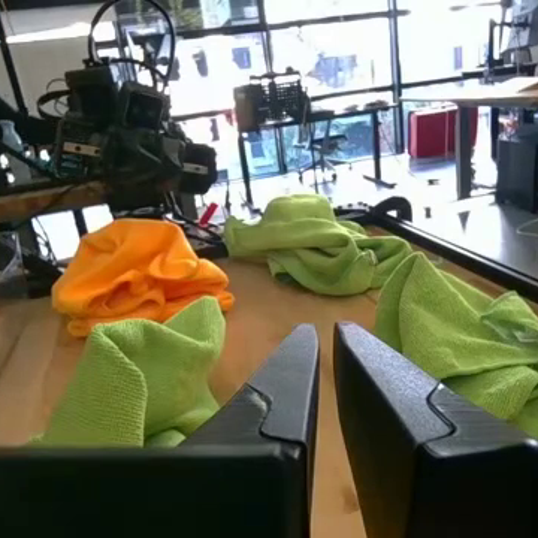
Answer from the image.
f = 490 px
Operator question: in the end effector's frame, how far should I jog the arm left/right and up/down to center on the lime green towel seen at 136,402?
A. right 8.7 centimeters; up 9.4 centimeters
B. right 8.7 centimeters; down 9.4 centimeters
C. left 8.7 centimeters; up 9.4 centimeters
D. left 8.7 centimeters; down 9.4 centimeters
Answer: D
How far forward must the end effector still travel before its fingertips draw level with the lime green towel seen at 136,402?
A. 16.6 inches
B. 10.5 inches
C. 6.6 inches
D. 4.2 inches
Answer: D
